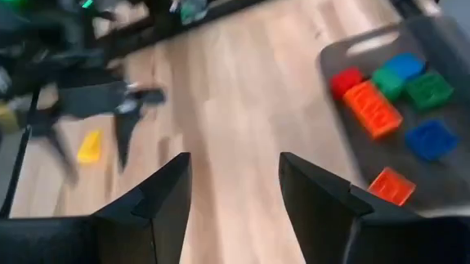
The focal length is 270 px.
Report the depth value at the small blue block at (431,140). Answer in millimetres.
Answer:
The camera is 287 mm from the small blue block at (431,140).
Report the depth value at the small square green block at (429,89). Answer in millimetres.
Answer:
The camera is 309 mm from the small square green block at (429,89).
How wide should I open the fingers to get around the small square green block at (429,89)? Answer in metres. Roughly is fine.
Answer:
Probably around 0.04 m.
